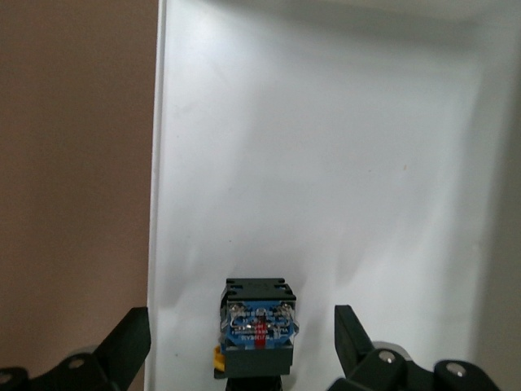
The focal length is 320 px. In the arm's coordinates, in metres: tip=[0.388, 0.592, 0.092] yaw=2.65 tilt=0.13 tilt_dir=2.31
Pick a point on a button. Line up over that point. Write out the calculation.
Button: pixel (258, 326)
Going straight down, the gripper lands at: (241, 311)
Error right in the image ≈ 0.007 m
Error up in the image ≈ 0.002 m
Image right, in the arm's axes = (cos(yaw), sin(yaw)) = (cos(2.65), sin(2.65)) = (-0.882, 0.472)
Image up, in the arm's axes = (-sin(yaw), cos(yaw)) = (-0.472, -0.882)
Move = error right × image right + error up × image up = 0.007 × (-0.882, 0.472) + 0.002 × (-0.472, -0.882) = (-0.007, 0.002) m
Target = tip + move = (0.388, 0.592) + (-0.007, 0.002) = (0.381, 0.594) m
Length of the move = √((-0.007)² + 0.002²) = 0.007 m
Lined up before moving (within 0.02 m)? 0.007 < 0.02, so yes
